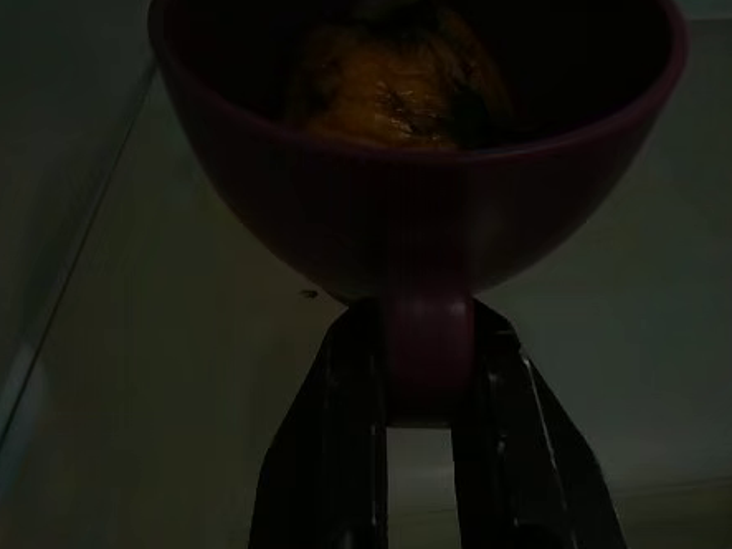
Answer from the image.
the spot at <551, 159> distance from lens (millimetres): 84
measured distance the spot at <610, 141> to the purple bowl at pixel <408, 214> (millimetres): 29
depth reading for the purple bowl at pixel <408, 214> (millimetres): 88
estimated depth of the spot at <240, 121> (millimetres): 87
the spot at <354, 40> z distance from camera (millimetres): 142
